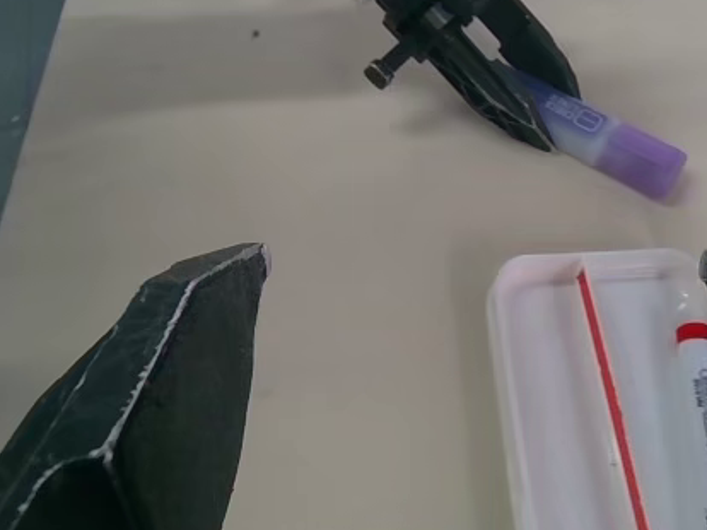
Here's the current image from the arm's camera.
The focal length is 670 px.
Input: Verify: width of the purple marker at pixel (593,137) > 4.9 centimeters?
Output: No.
Input: Quick question, how long is the purple marker at pixel (593,137)? A rough figure will do.
Output: 7 centimeters.
